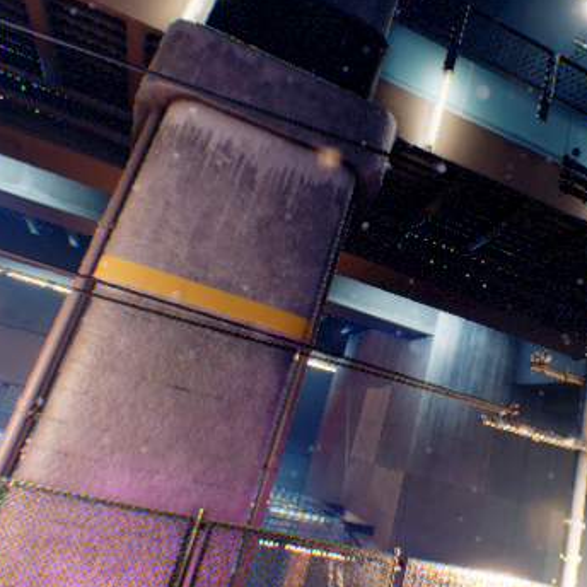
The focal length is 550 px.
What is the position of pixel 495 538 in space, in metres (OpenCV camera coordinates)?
(7.24, 8.67, 18.88)

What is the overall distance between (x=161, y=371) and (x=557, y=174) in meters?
9.17

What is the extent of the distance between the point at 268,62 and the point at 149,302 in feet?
14.8

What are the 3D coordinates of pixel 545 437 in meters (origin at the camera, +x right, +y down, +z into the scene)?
(3.36, 1.92, 6.88)

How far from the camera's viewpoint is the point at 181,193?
29.0ft

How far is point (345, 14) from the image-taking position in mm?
10098

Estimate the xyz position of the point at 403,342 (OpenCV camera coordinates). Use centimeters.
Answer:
(470, 200, 2247)

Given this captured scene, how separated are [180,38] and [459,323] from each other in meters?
14.5

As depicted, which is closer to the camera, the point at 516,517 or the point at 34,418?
the point at 34,418

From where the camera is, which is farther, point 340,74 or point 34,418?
point 340,74

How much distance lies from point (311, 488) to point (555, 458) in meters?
12.8

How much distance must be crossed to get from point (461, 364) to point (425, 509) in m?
5.15

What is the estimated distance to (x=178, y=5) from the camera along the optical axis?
1017cm

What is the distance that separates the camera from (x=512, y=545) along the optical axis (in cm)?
1896

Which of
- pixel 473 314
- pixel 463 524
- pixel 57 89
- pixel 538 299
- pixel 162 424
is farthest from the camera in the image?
pixel 463 524

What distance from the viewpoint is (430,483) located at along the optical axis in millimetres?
18734

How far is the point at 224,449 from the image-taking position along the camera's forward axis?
27.6ft

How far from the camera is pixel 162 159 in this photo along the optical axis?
892cm

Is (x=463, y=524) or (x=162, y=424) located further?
(x=463, y=524)

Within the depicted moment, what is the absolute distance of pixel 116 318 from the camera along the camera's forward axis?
27.6ft

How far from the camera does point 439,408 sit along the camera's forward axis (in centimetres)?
1925

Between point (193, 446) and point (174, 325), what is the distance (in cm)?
176

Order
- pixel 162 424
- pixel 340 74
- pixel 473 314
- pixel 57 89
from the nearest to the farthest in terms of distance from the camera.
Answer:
1. pixel 162 424
2. pixel 340 74
3. pixel 57 89
4. pixel 473 314
